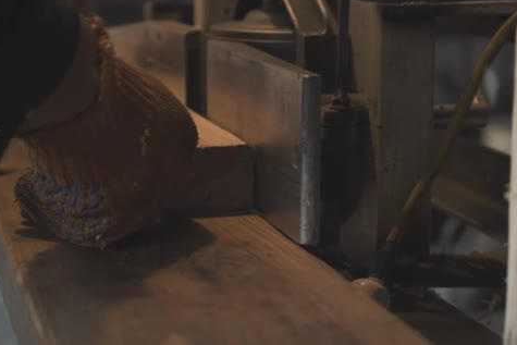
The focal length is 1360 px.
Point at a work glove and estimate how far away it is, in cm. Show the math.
Pixel: (109, 157)
Edge pixels: (57, 235), (159, 83)
Size in pixels = √((159 − 57)² + (235 − 83)²) = 183 px
Physical size ≈ 12.7 cm
Distance = focal length × physical size ÷ size in pixels = 1360 × 12.7 ÷ 183 = 94.4 cm
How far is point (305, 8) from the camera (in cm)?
109.9
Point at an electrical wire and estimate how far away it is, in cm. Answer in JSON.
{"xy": [455, 125], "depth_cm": 99.7}
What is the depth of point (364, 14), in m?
1.03
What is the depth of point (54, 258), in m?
0.94
